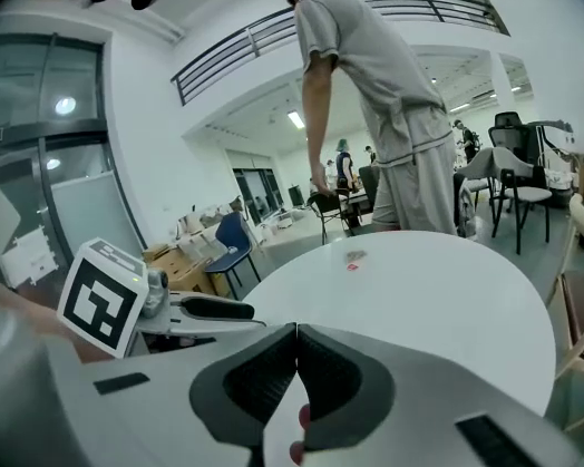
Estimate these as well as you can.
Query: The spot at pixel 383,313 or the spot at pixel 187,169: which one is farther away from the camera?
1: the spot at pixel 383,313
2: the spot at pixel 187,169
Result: 2: the spot at pixel 187,169
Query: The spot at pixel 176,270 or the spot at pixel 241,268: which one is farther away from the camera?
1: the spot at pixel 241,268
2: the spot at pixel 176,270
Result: 1: the spot at pixel 241,268
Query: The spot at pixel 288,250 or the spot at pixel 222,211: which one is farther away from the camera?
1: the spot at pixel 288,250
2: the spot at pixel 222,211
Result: 1: the spot at pixel 288,250
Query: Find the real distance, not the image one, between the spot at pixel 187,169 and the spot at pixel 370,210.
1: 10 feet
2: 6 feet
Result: 1: 10 feet
